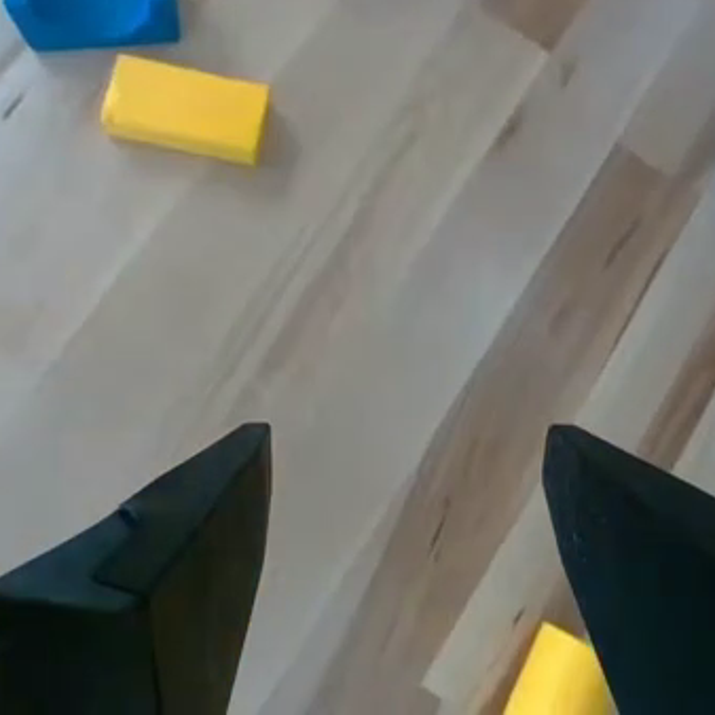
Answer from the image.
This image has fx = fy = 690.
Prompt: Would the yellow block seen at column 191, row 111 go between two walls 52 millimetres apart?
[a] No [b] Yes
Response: b

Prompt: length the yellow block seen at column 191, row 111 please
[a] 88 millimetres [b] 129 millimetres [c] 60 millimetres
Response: c

